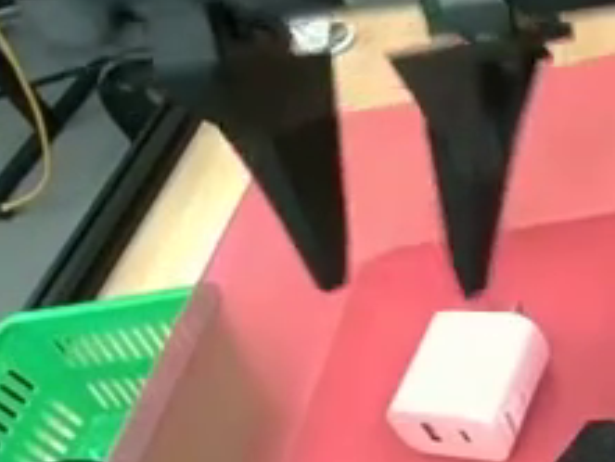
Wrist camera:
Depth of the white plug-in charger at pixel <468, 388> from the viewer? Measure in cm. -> Approximately 28.6 cm.
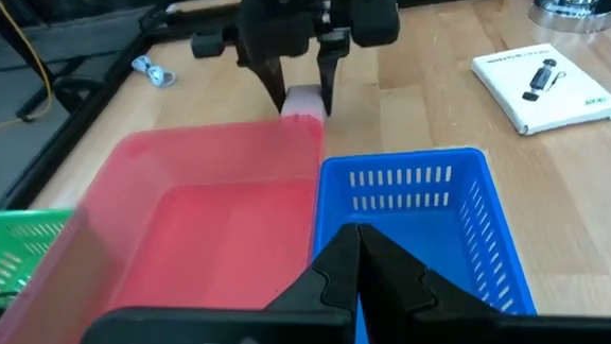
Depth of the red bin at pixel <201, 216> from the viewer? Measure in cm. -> Approximately 32.2 cm.
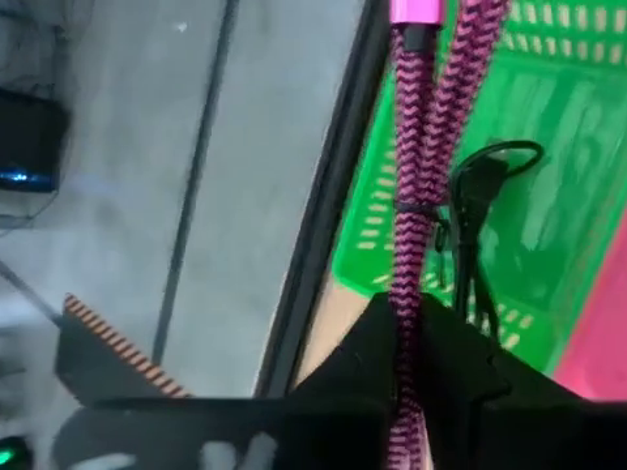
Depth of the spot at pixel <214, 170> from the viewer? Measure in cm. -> Approximately 169.1 cm.
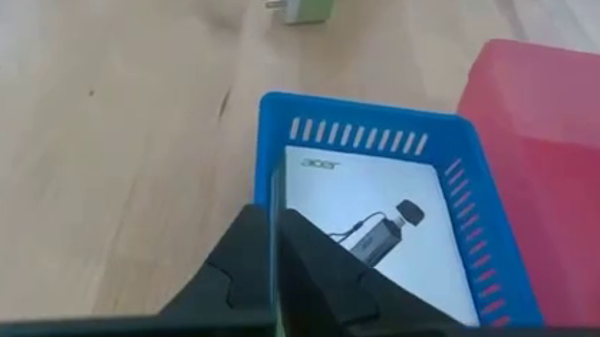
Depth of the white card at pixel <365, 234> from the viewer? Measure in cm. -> Approximately 22.4 cm.
